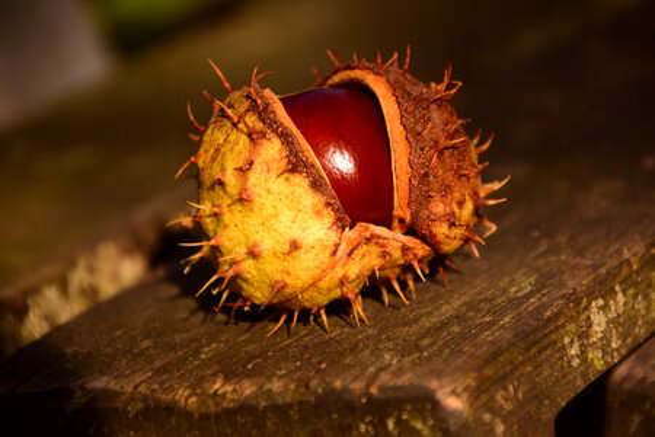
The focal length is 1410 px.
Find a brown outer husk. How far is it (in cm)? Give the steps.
Pixel: (424, 155)
Opposite edges: (382, 64), (463, 242)
Size in the image = √((463 - 382)² + (242 - 64)²) = 196 px
Real size ≈ 3.6 cm
Distance from the camera = focal length · real size / size in the image = 1410 · 3.6 / 196 = 25.9 cm
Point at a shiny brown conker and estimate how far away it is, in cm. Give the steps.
Pixel: (348, 147)
Opposite edges: (319, 89), (389, 226)
Size in the image = √((389 - 319)² + (226 - 89)²) = 154 px
Real size ≈ 2.8 cm
Distance from the camera = focal length · real size / size in the image = 1410 · 2.8 / 154 = 25.6 cm
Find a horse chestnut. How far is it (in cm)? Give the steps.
Pixel: (334, 187)
Opposite edges: (185, 222), (488, 146)
Size in the image = √((488 - 185)² + (222 - 146)²) = 312 px
Real size ≈ 5.6 cm
Distance from the camera = focal length · real size / size in the image = 1410 · 5.6 / 312 = 25.3 cm
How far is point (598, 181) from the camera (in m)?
0.317
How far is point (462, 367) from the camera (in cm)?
22.9
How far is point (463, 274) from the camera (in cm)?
27.6
